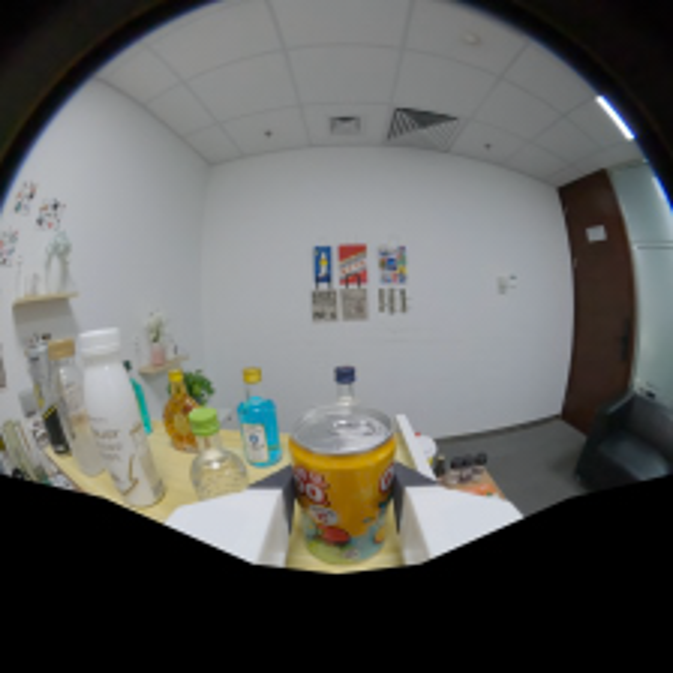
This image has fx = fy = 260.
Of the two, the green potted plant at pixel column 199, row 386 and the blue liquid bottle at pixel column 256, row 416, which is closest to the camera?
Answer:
blue liquid bottle
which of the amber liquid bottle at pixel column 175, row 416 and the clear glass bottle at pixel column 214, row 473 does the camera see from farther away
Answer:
amber liquid bottle
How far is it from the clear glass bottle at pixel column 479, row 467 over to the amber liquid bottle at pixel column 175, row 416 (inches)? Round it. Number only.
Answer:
27
